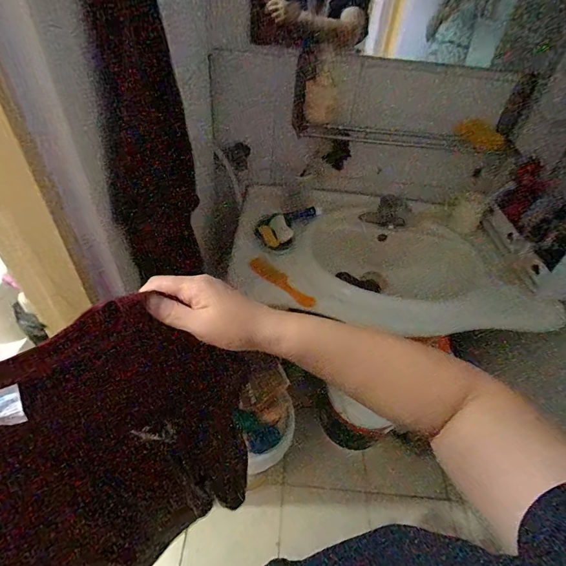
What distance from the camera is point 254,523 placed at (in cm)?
123.0

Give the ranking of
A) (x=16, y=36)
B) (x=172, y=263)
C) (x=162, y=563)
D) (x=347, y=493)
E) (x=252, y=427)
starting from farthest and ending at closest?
(x=347, y=493) → (x=162, y=563) → (x=252, y=427) → (x=172, y=263) → (x=16, y=36)

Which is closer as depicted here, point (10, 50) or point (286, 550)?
point (10, 50)

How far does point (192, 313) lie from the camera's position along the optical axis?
31.6cm

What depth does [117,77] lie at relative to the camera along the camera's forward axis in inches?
15.68

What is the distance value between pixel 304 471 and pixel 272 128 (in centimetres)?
113.4

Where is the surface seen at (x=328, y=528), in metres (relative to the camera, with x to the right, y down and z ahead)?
(0.154, 0.831, 1.250)

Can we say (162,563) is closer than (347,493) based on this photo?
Yes

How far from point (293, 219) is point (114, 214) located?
2.246 feet

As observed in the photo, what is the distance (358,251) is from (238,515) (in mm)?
956

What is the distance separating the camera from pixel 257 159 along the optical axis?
1032 mm

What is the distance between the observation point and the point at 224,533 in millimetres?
1205

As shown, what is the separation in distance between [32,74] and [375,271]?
3.006ft

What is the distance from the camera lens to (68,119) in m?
0.350

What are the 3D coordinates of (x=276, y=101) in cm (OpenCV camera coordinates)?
(-1.5, -45.7, 93.3)

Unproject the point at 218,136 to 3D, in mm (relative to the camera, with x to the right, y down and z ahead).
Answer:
(-176, -400, 1011)

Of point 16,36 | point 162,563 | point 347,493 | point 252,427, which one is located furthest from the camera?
point 347,493

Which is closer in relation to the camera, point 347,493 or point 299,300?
point 299,300

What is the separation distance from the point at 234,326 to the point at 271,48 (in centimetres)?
80.4

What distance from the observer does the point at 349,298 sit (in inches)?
32.18

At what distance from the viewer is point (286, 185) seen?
105.0 centimetres

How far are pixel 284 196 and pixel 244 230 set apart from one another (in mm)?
198

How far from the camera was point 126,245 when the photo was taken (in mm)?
503
